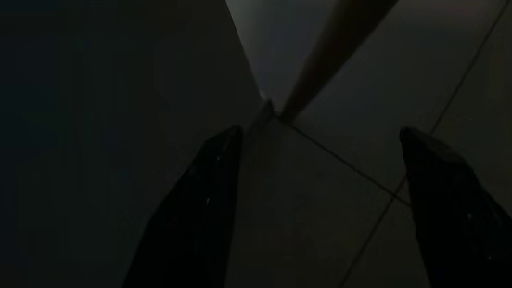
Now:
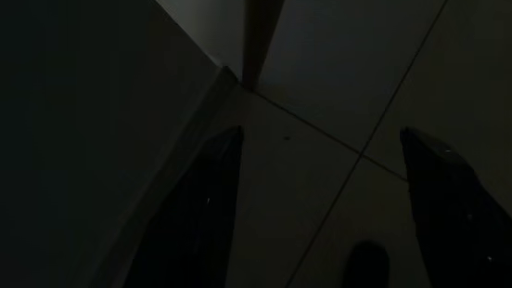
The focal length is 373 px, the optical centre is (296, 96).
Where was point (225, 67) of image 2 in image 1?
[269, 100]
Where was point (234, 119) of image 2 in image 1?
[269, 151]
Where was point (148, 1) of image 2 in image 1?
[233, 40]
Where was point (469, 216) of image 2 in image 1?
on the gripper
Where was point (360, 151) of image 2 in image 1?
[393, 192]
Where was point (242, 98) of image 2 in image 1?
[279, 130]
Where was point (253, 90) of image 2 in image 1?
[290, 124]
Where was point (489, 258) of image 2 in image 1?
on the gripper
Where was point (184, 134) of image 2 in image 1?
hidden
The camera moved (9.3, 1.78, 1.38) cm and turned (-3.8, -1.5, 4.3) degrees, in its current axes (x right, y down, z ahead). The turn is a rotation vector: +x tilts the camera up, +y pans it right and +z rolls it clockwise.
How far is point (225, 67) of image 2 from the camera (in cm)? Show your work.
In image 1: (269, 100)
Lens distortion: small
Without the rotation = (269, 100) rotated by (3.8, 1.5, -4.3) degrees = (278, 77)
Parallax in x = 278 − 225 = 53 px
Pixels from centre = 278 − 296 = -18 px
Depth = (focal length × move right − pixels from centre × move ahead) ÷ parallax = (373 × 9.3 − (-18) × 1.38) ÷ 53 = (3468.9 − (-24.84)) ÷ 53 = 3493.74 ÷ 53 = 65.9 cm
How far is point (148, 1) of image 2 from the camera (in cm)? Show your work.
In image 1: (233, 40)
Lens distortion: small
Without the rotation = (233, 40) rotated by (3.8, 1.5, -4.3) degrees = (237, 19)
Parallax in x = 237 − 148 = 89 px
Pixels from centre = 237 − 296 = -59 px
Depth = (focal length × move right − pixels from centre × move ahead) ÷ parallax = (373 × 9.3 − (-59) × 1.38) ÷ 89 = (3468.9 − (-81.42)) ÷ 89 = 3550.32 ÷ 89 = 39.9 cm
